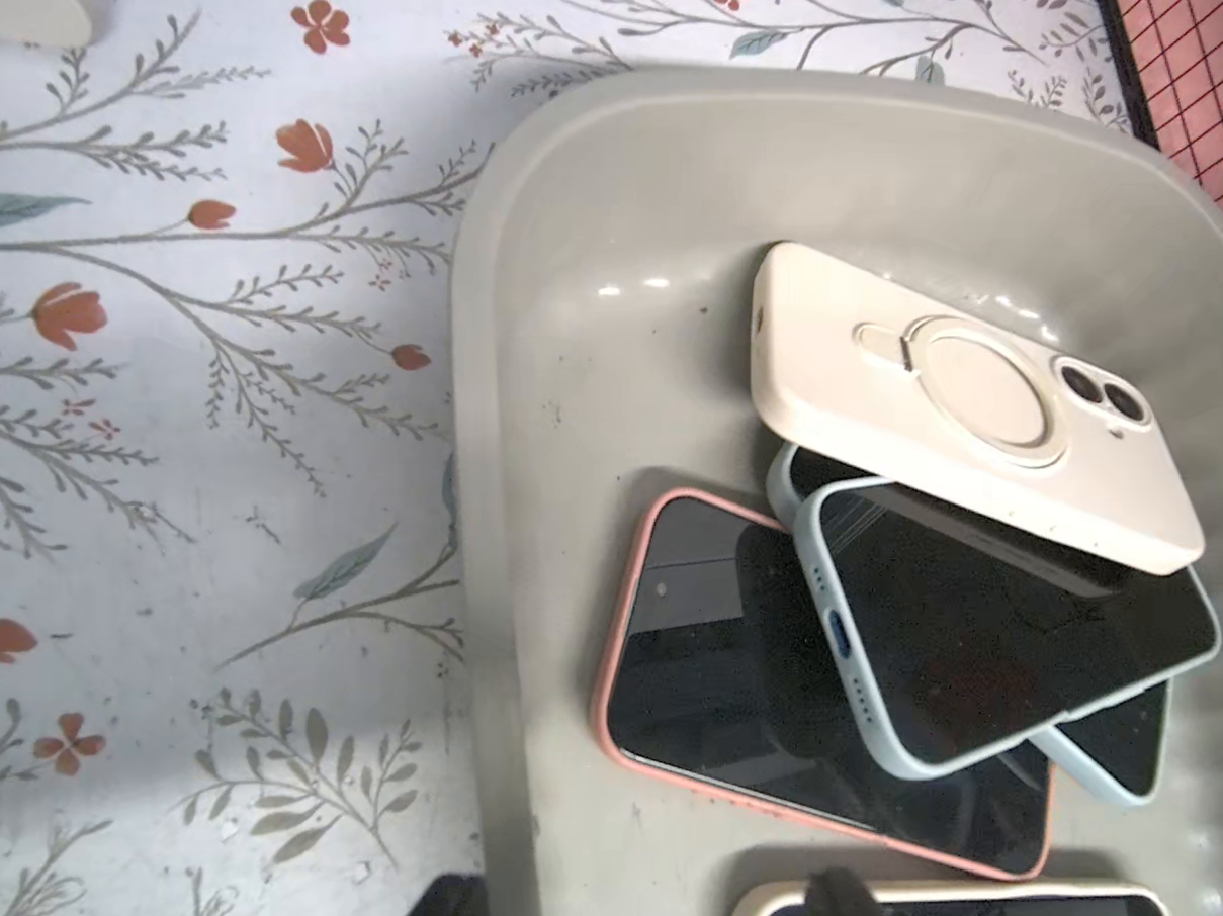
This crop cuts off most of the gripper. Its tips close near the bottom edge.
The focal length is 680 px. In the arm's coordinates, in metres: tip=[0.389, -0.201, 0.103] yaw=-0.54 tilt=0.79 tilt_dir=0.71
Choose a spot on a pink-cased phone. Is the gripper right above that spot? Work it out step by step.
Pink-cased phone: at (639, 549)
Where the gripper would land: (537, 826)
Gap right in the image ≈ 0.024 m
Gap up in the image ≈ 0.066 m
Image right, in the arm's axes = (cos(yaw), sin(yaw)) = (cos(-0.54), sin(-0.54)) = (0.858, -0.514)
Image up, in the arm's axes = (-sin(yaw), cos(yaw)) = (0.514, 0.858)
Move = gap right × image right + gap up × image up = 0.024 × (0.858, -0.514) + 0.066 × (0.514, 0.858) = (0.055, 0.044) m
Target = tip + move = (0.389, -0.201) + (0.055, 0.044) = (0.444, -0.157) m
Distance to move = √(0.055² + 0.044²) = 0.070 m
Lined up (within 0.02 m)? 0.070 ≥ 0.02, so no
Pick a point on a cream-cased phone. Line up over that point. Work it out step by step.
Cream-cased phone: at (895, 384)
Where the gripper would land: (537, 826)
Gap right in the image ≈ 0.094 m
Gap up in the image ≈ 0.111 m
Image right, in the arm's axes = (cos(yaw), sin(yaw)) = (cos(-0.54), sin(-0.54)) = (0.858, -0.514)
Image up, in the arm's axes = (-sin(yaw), cos(yaw)) = (0.514, 0.858)
Move = gap right × image right + gap up × image up = 0.094 × (0.858, -0.514) + 0.111 × (0.514, 0.858) = (0.138, 0.047) m
Target = tip + move = (0.389, -0.201) + (0.138, 0.047) = (0.527, -0.154) m
Distance to move = √(0.138² + 0.047²) = 0.146 m
Lined up before the move (within 0.02 m)? 0.146 ≥ 0.02, so no
